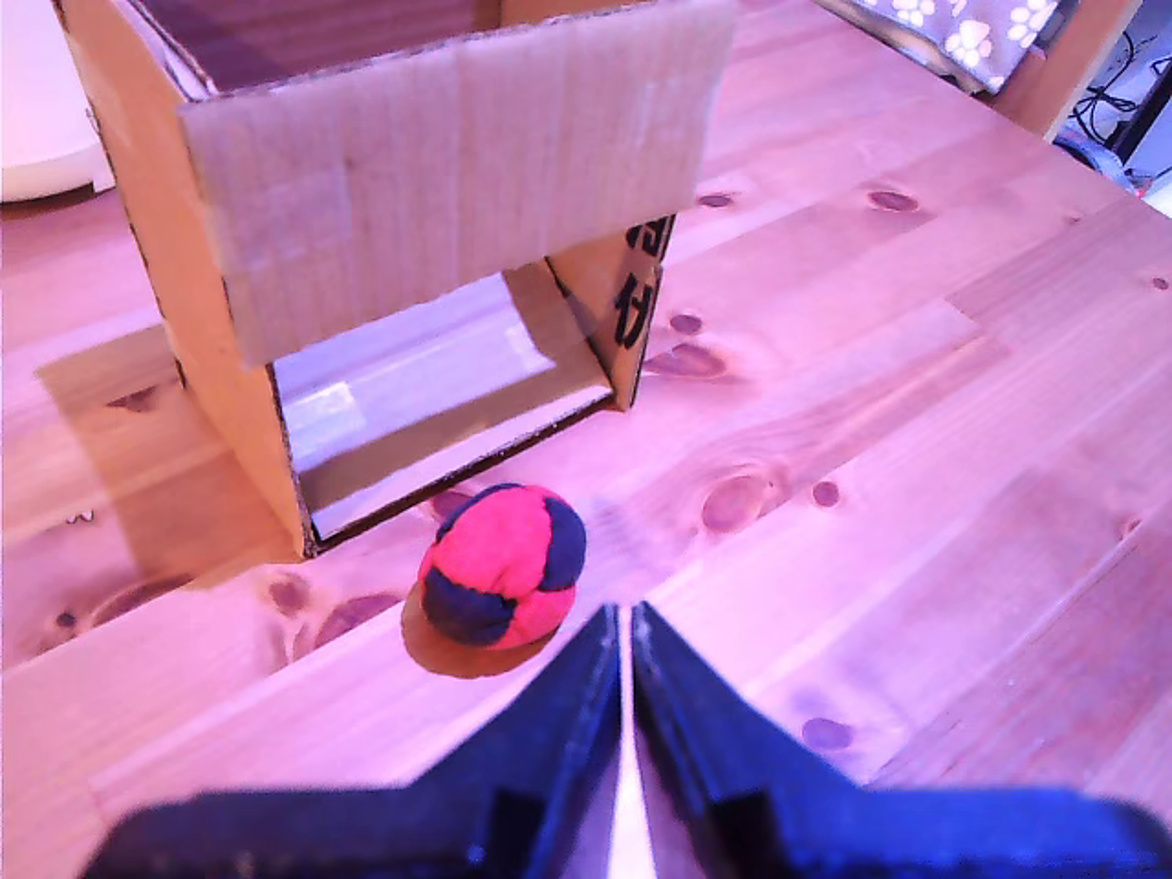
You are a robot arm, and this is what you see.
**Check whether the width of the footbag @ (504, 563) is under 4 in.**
yep

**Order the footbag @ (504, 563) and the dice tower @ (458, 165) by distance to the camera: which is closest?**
the dice tower

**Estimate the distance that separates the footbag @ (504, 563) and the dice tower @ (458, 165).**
approximately 0.118 m

